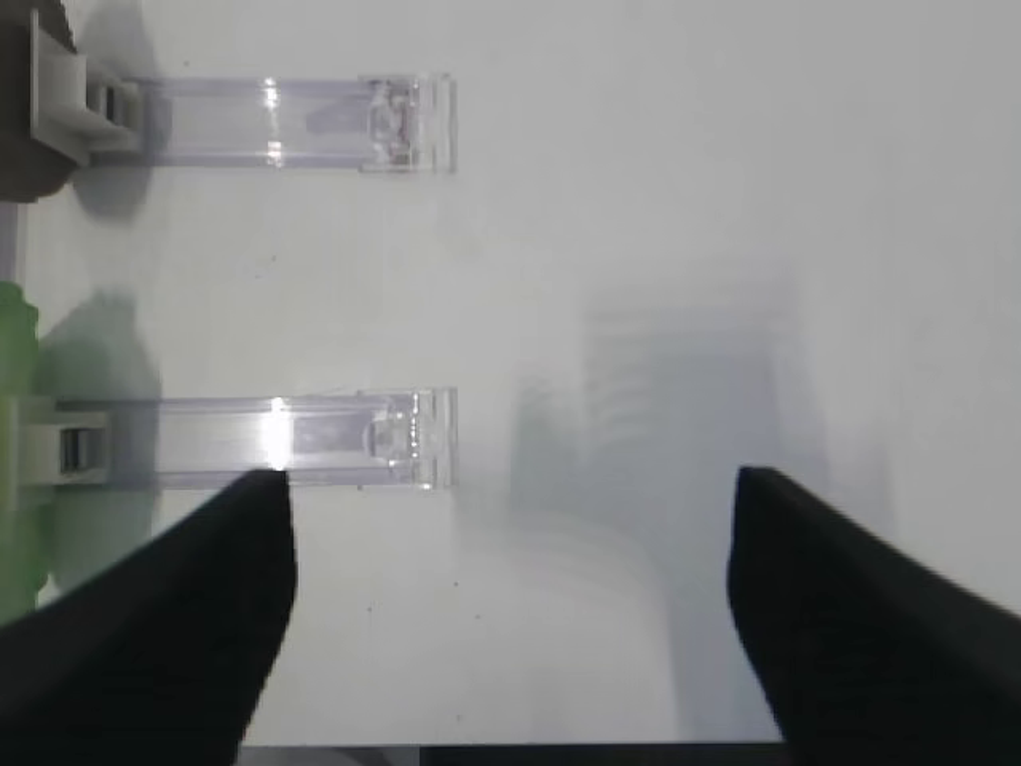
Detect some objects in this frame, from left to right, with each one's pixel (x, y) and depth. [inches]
green object: [23, 557]; 10.5 in
dark brown object: [29, 169]; 10.3 in
clear plastic rail: [399, 123]; 12.1 in
clear plastic rail: [404, 438]; 12.0 in

